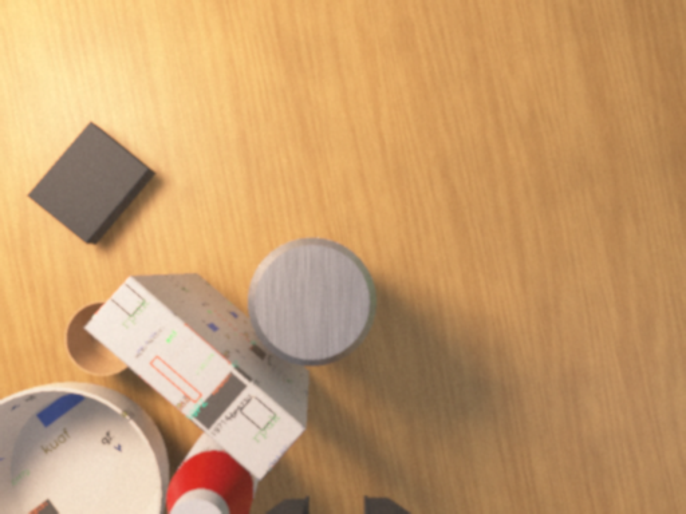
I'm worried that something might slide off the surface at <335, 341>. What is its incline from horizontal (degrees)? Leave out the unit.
0
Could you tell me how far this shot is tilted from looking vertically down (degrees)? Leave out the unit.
3
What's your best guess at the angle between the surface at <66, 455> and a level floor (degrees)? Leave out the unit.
0
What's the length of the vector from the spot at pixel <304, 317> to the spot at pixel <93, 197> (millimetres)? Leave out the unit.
192
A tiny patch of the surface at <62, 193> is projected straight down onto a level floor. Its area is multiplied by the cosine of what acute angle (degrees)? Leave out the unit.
0
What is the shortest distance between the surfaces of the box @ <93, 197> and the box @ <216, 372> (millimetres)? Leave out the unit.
66
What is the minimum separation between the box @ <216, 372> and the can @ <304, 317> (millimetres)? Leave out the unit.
11
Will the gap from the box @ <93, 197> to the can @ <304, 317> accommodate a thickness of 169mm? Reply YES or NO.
NO
